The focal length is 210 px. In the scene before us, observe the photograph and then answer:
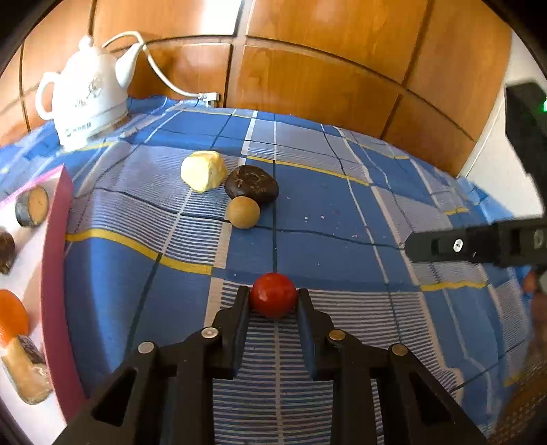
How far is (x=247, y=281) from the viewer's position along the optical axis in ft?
0.432

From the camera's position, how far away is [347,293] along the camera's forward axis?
141 millimetres

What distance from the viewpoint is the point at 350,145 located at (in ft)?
1.114

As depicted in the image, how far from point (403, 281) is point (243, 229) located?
0.147 metres

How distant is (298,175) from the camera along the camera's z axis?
9.05 inches

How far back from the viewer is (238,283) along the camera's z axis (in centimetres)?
13.0

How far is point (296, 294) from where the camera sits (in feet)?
0.371

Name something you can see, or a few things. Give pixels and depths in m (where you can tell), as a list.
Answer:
- pale yellow fruit chunk [202,170]: 0.165 m
- dark brown round fruit [251,184]: 0.165 m
- small tan ball-shaped fruit [243,212]: 0.150 m
- small red round fruit [272,299]: 0.105 m
- wooden wall panels [308,79]: 0.342 m
- pink-rimmed white tray [53,274]

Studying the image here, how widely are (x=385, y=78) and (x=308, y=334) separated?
526 mm

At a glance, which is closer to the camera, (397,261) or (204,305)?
(204,305)

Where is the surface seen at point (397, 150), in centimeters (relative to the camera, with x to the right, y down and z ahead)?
(29.3, -20.5, 39.3)

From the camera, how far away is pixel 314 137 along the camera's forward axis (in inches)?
12.68

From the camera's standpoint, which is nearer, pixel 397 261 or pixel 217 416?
pixel 217 416

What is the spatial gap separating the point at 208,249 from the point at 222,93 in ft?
1.275

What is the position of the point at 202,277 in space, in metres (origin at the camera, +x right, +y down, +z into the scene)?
(-0.043, 0.024, 0.126)

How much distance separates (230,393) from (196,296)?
59 millimetres

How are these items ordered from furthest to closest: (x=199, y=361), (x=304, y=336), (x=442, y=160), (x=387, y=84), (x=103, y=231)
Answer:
(x=442, y=160), (x=387, y=84), (x=103, y=231), (x=304, y=336), (x=199, y=361)

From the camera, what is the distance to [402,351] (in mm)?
61
